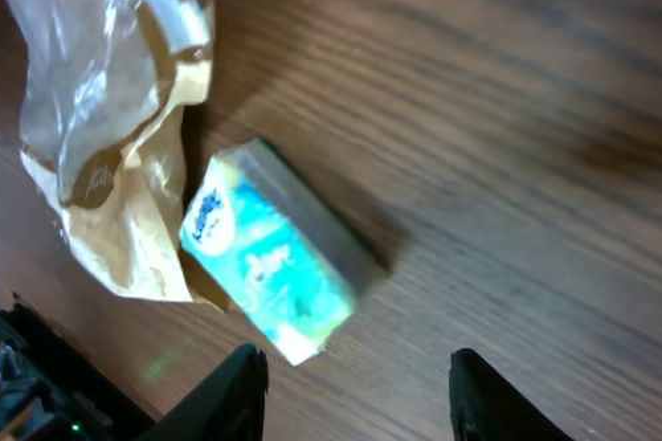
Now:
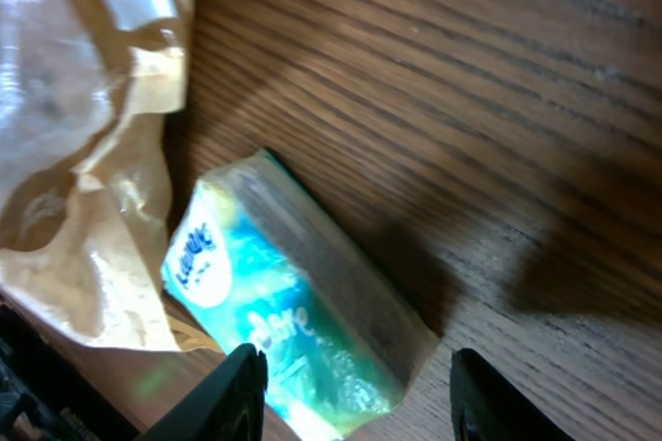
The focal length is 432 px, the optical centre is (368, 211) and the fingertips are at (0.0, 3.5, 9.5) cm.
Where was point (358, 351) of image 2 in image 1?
[326, 271]
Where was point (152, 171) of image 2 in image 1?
[174, 156]
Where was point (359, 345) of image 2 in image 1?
[326, 267]
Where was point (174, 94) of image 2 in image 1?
[202, 91]
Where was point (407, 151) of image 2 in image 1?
[358, 134]
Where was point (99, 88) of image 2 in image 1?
[153, 89]
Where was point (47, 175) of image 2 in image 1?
[105, 153]
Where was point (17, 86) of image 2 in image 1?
[105, 87]
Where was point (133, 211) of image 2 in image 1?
[158, 187]
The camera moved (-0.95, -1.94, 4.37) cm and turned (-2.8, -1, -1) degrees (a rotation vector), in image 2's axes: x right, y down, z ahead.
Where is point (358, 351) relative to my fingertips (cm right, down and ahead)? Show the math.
In image 1: (326, 271)
Lens distortion: small
Corrected for the turn = (326, 271) rotated by (2.8, 1, 1) degrees = (333, 249)
Shift in y = 249 - 351 = -102 px
Pixels from centre = 249 - 211 = 38 px
Depth = (focal length · move down - pixels from centre · move ahead) / shift = (432 · (-1.94) - 38 · 4.37) / (-102) = (-838.08 - 166.06) / (-102) = -1004.14 / (-102) = 9.8 cm
Right of the camera = (x - centre x) · depth / focal length = (358 - 368) · 9.8 / 432 = -0.2 cm
Down from the camera = (y - centre y) · depth / focal length = (351 - 211) · 9.8 / 432 = 3.2 cm
Offset = (right, down, depth) - fingertips = (-0.2, 3.2, 9.8) - (0.0, 3.5, 9.5) = (-0.2, -0.3, 0.3) cm
Would the fingertips close on that exact spot? yes
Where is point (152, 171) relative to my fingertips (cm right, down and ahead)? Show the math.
In image 1: (174, 156)
Lens distortion: small
Corrected for the turn = (174, 156) rotated by (2.8, 1, 1) degrees = (183, 132)
Shift in y = 132 - 171 = -39 px
Pixels from centre = 132 - 211 = -79 px
Depth = (focal length · move down - pixels from centre · move ahead) / shift = (432 · (-1.94) - (-79) · 4.37) / (-39) = (-838.08 - (-345.23)) / (-39) = -492.85 / (-39) = 12.6 cm
Right of the camera = (x - centre x) · depth / focal length = (152 - 368) · 12.6 / 432 = -6.3 cm
Down from the camera = (y - centre y) · depth / focal length = (171 - 211) · 12.6 / 432 = -1.2 cm
Offset = (right, down, depth) - fingertips = (-6.3, -1.2, 12.6) - (0.0, 3.5, 9.5) = (-6.3, -4.7, 3.1) cm
Would the fingertips close on that exact spot? no
